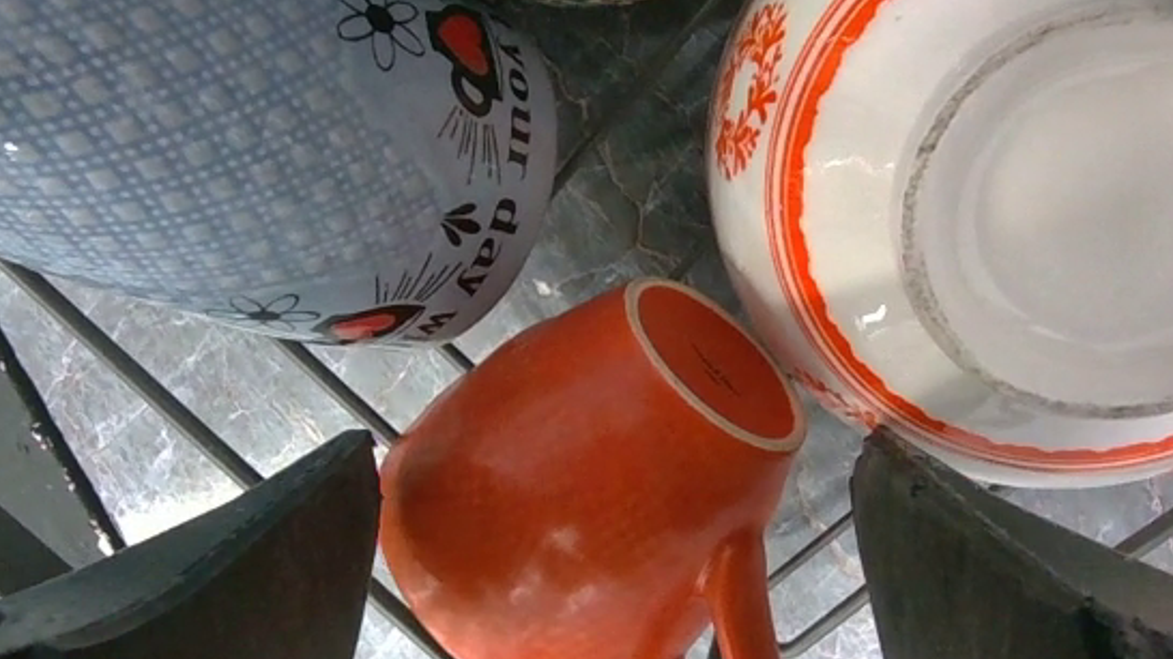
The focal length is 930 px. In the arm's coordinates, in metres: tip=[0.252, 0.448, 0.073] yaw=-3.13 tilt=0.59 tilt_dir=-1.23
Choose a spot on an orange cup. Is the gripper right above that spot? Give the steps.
Orange cup: at (583, 473)
Going straight down, the gripper lands at: (617, 446)
Error right in the picture ≈ -0.002 m
Error up in the picture ≈ 0.002 m
Picture right, in the arm's axes = (cos(yaw), sin(yaw)) = (cos(-3.13), sin(-3.13)) = (-1.000, -0.012)
Picture up, in the arm's axes = (-sin(yaw), cos(yaw)) = (0.012, -1.000)
Move = error right × picture right + error up × picture up = -0.002 × (-1.000, -0.012) + 0.002 × (0.012, -1.000) = (0.002, -0.002) m
Goal = tip + move = (0.252, 0.448) + (0.002, -0.002) = (0.254, 0.446) m
Distance to move = √(0.002² + (-0.002)²) = 0.003 m
Lined up (within 0.02 m)? 0.003 < 0.02, so yes
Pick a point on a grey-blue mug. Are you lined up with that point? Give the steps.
Grey-blue mug: at (140, 82)
Going straight down, the gripper lands at: (617, 446)
Error right in the picture ≈ -0.052 m
Error up in the picture ≈ 0.058 m
Picture right, in the arm's axes = (cos(yaw), sin(yaw)) = (cos(-3.13), sin(-3.13)) = (-1.000, -0.012)
Picture up, in the arm's axes = (-sin(yaw), cos(yaw)) = (0.012, -1.000)
Move = error right × picture right + error up × picture up = -0.052 × (-1.000, -0.012) + 0.058 × (0.012, -1.000) = (0.053, -0.057) m
Goal = tip + move = (0.252, 0.448) + (0.053, -0.057) = (0.305, 0.391) m
Distance to move = √(0.053² + (-0.057)²) = 0.078 m
Lined up (within 0.02 m)? 0.078 ≥ 0.02, so no
